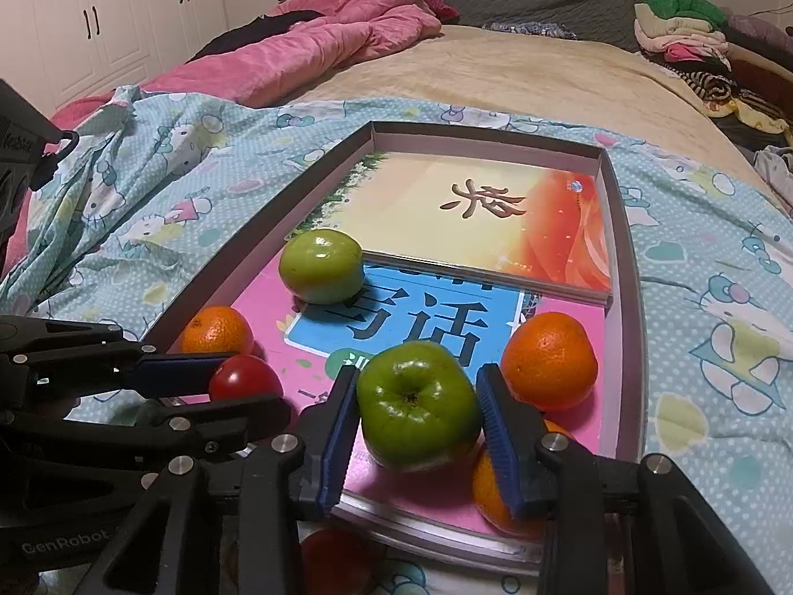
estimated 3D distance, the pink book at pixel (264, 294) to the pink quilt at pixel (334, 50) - 708 millimeters
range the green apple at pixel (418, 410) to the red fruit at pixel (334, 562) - 67 millimeters
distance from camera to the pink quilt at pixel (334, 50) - 662 millimeters
